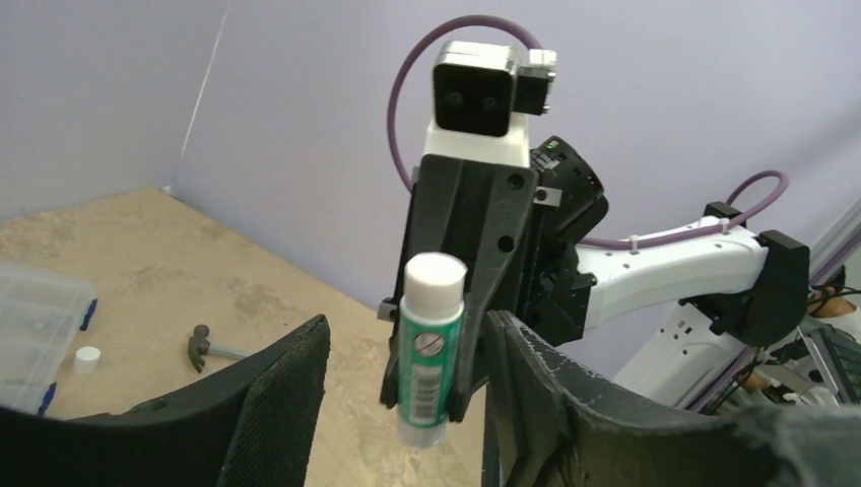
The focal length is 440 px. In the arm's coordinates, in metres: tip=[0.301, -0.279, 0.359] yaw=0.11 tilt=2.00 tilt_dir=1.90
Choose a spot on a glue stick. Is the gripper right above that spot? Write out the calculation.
Glue stick: at (435, 271)
Where the gripper would land: (413, 318)
Offset right in the image ≈ -0.002 m
Offset up in the image ≈ -0.008 m (measured parallel to the ground, though from here the point appears above the landing spot)
Image right, in the arm's axes = (cos(yaw), sin(yaw)) = (cos(0.11), sin(0.11)) = (0.994, 0.110)
Image up, in the arm's axes = (-sin(yaw), cos(yaw)) = (-0.110, 0.994)
Move = offset right * image right + offset up * image up = -0.002 * (0.994, 0.110) + (-0.008) * (-0.110, 0.994) = (-0.001, -0.008) m
Goal = tip + move = (0.301, -0.279) + (-0.001, -0.008) = (0.300, -0.287) m
Distance to move = sqrt((-0.001)^2 + (-0.008)^2) = 0.008 m
Lined up (within 0.02 m)? 0.008 < 0.02, so yes
